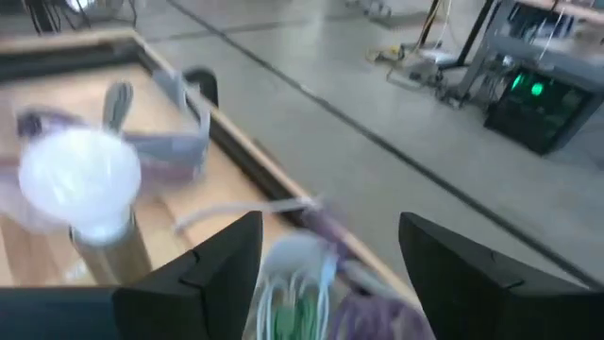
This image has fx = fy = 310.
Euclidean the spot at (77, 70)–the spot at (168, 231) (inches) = 15.1
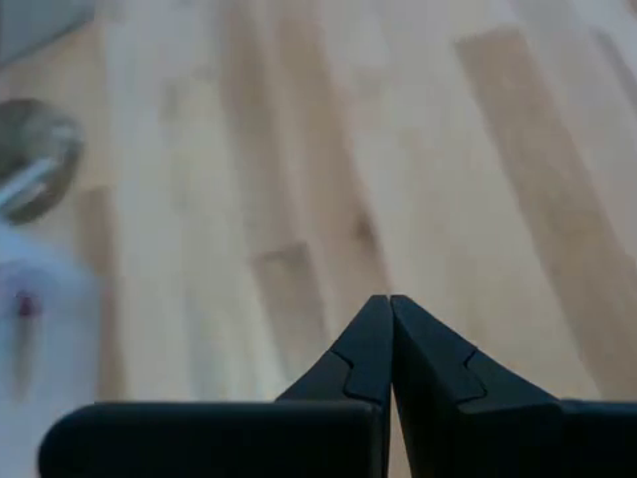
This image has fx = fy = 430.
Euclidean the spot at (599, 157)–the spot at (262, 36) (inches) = 10.0
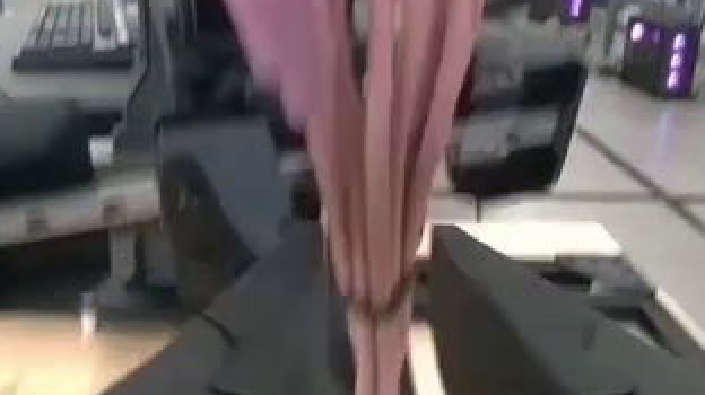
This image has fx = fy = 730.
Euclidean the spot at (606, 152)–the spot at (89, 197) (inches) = 137.9
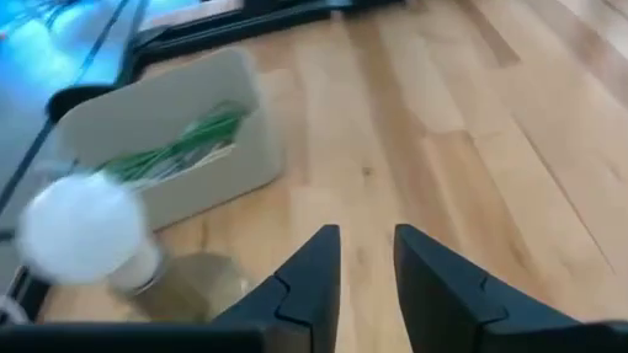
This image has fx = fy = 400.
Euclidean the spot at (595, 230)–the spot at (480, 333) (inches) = 11.0
